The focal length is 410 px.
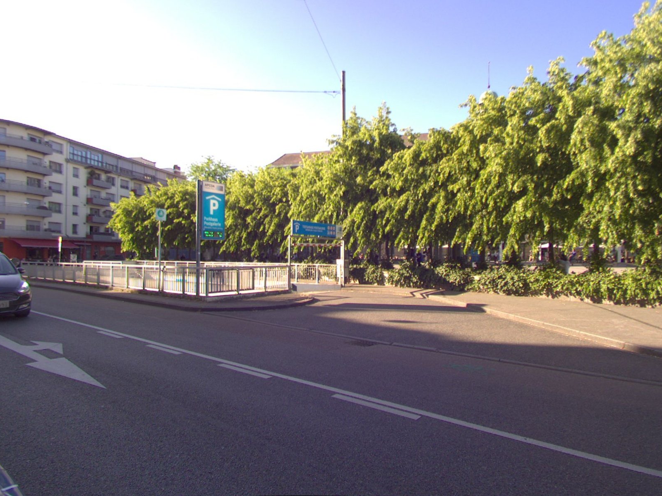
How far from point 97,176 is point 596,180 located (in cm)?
7064

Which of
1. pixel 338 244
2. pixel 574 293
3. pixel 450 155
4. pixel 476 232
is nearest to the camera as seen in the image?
pixel 574 293

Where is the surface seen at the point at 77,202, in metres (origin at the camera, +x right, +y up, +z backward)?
(-38.49, 6.69, -60.23)

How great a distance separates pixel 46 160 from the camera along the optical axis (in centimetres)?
5480

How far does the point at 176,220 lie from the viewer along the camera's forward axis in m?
32.5

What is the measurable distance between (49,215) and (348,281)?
51.3 meters

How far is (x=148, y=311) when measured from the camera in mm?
11668

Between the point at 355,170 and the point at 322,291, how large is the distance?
6.10m

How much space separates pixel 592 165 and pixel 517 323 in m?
5.18

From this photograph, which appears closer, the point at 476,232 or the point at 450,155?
the point at 476,232

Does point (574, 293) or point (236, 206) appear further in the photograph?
point (236, 206)

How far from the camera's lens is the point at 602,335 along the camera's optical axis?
814 cm

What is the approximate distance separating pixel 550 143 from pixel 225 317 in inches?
433

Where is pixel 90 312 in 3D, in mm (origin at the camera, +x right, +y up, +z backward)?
(-6777, -1778, -11225)

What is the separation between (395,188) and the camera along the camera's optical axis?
18.5m

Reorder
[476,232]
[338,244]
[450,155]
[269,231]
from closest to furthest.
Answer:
[476,232], [450,155], [338,244], [269,231]

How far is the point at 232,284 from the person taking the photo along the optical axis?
45.9ft

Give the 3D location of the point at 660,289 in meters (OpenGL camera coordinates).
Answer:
(8.74, -1.07, -11.59)

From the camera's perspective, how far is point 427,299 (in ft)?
49.6

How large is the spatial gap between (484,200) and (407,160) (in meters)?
3.87

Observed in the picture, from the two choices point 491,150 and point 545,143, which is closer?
point 545,143

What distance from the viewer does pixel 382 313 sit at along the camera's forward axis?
449 inches

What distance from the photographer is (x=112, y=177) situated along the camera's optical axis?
221 feet
